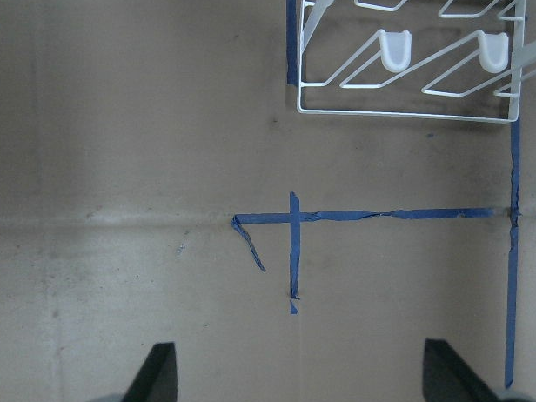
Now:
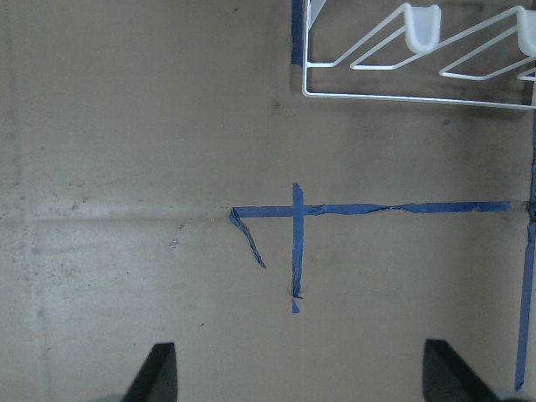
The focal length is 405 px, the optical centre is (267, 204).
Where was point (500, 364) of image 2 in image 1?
[490, 363]
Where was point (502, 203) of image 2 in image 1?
[485, 209]
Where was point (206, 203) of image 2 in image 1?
[210, 210]
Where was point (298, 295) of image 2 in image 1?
[296, 296]
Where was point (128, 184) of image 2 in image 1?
[138, 193]
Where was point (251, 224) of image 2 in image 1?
[251, 230]
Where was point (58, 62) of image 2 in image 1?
[77, 83]
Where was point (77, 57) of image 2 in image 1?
[93, 80]
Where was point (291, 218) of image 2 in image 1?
[288, 225]
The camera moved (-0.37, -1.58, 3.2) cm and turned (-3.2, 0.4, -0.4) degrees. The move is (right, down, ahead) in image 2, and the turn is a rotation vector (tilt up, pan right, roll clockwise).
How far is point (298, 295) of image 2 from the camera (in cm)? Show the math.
Same point in image 1: (296, 296)
Lens distortion: small
With the camera's turn undone = (296, 296) rotated by (3.2, -0.4, 0.4) degrees = (292, 273)
Parallax in y = 273 − 295 = -22 px
Pixels from centre = 273 − 204 = 69 px
Depth = (focal length × move down − pixels from centre × move ahead) ÷ parallax = (405 × (-1.58) − 69 × 3.2) ÷ (-22) = (-639.9 − 220.8) ÷ (-22) = -860.7 ÷ (-22) = 39.1 cm
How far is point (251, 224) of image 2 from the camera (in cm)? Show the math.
Same point in image 1: (251, 230)
Lens distortion: small
With the camera's turn undone = (251, 230) rotated by (3.2, -0.4, 0.4) degrees = (248, 207)
Parallax in y = 207 − 224 = -17 px
Pixels from centre = 207 − 204 = 3 px
Depth = (focal length × move down − pixels from centre × move ahead) ÷ parallax = (405 × (-1.58) − 3 × 3.2) ÷ (-17) = (-639.9 − 9.6) ÷ (-17) = -649.5 ÷ (-17) = 38.2 cm
